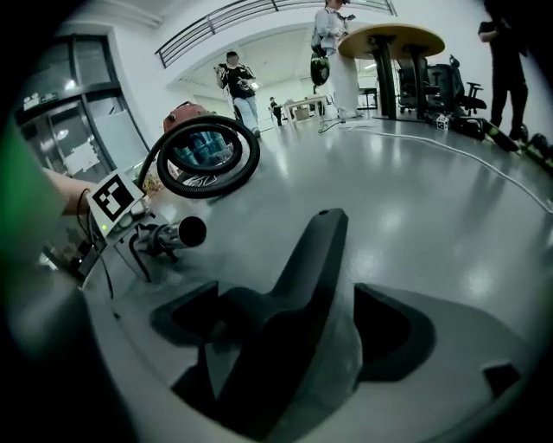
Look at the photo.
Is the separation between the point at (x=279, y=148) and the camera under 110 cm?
yes
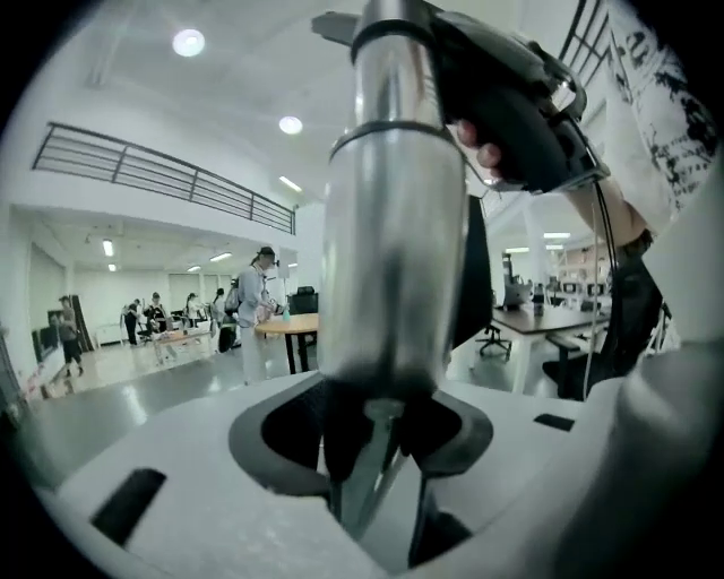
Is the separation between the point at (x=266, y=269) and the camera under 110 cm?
no
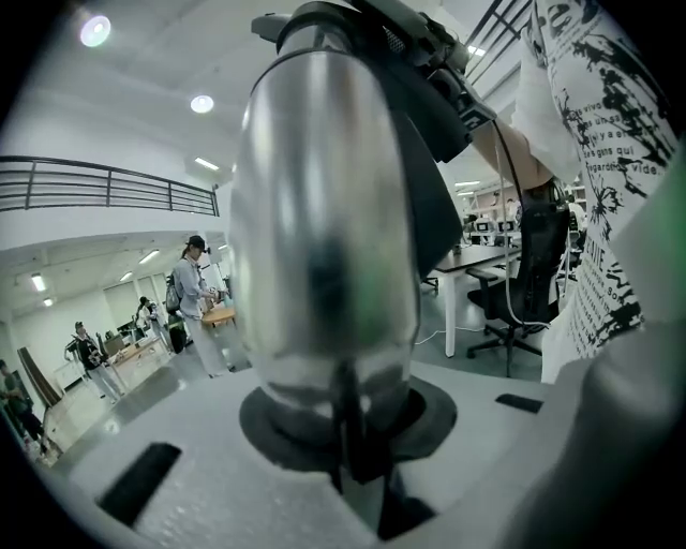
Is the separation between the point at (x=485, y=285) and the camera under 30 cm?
no
